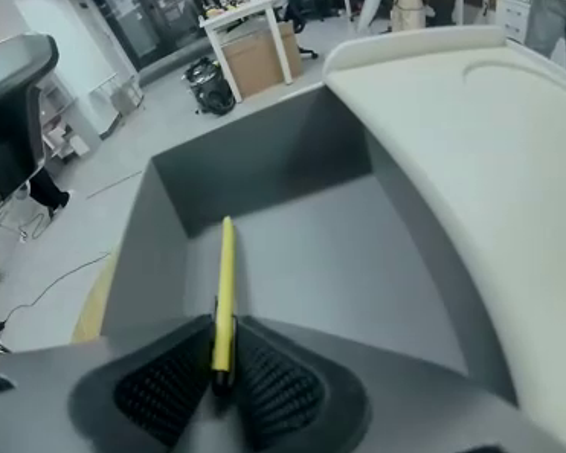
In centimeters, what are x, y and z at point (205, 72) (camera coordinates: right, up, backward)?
(-68.1, 145.8, -180.3)

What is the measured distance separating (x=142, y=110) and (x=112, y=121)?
1.791 feet

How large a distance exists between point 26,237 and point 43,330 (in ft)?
5.04

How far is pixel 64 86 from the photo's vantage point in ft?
5.91

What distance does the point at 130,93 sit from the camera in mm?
2845

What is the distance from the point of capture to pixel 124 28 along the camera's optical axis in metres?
2.97

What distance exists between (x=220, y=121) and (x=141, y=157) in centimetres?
89.9

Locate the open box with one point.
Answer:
(350, 246)

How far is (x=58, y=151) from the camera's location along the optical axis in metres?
2.11

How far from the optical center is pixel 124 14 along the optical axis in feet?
9.14

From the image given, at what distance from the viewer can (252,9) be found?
1364 millimetres

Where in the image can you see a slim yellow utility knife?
(225, 298)

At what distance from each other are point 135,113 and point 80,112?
873mm

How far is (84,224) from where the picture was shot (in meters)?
1.57

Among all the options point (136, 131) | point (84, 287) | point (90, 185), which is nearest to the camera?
point (84, 287)

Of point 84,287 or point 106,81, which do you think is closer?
point 84,287

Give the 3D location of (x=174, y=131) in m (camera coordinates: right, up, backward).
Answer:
(-1.083, 0.972, -2.052)

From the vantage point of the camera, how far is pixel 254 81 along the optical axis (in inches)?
75.44

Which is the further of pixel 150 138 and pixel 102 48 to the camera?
pixel 102 48
